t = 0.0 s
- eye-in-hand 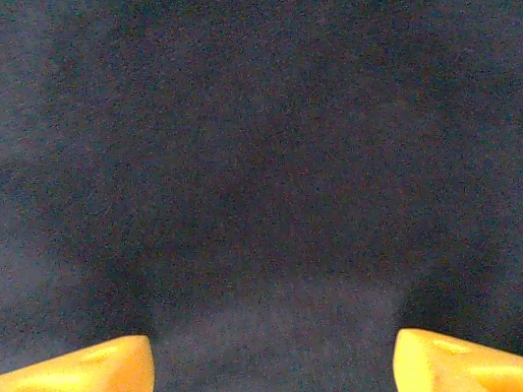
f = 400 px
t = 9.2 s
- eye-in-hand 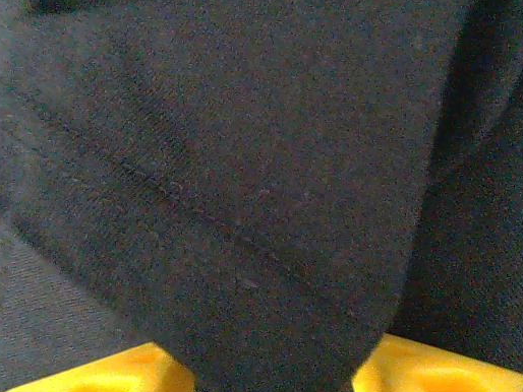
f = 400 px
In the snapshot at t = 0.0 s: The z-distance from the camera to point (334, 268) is 9.4 centimeters.
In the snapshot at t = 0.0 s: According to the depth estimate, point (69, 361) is 7.8 centimeters from the camera.
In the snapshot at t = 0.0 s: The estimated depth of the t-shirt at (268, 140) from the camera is 8.5 centimeters.
